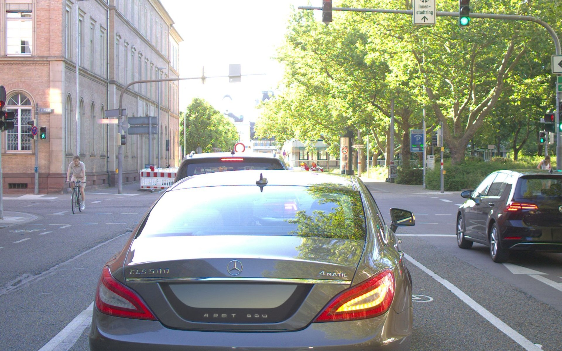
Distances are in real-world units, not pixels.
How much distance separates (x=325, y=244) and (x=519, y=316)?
542cm

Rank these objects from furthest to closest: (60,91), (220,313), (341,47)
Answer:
(341,47)
(60,91)
(220,313)

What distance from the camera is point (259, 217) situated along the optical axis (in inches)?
295

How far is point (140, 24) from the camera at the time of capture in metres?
63.4

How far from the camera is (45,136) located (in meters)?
43.8

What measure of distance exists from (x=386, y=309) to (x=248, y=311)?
0.71 m

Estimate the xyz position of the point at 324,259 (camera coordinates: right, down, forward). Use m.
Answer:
(0.23, 0.44, 5.11)

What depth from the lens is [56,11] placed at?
4428 cm

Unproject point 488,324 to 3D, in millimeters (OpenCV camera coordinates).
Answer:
(1985, 1436, 9493)

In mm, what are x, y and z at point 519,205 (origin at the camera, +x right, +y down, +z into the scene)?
(3513, 489, 14641)

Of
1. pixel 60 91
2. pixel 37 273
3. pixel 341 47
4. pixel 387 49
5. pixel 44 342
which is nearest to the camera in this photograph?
pixel 44 342

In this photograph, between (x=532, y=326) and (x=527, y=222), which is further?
(x=527, y=222)

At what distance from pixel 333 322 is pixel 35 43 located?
47660mm

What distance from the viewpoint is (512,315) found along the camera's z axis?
10.0 metres

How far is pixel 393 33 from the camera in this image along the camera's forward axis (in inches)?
2101

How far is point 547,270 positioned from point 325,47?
5702cm

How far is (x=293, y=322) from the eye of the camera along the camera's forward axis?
507 cm

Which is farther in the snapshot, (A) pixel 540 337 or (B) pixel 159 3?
(B) pixel 159 3

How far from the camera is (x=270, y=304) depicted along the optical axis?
201 inches

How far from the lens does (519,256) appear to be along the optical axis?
48.0ft

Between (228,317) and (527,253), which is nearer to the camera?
(228,317)

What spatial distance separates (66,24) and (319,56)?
96.9ft

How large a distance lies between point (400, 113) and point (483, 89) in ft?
82.0
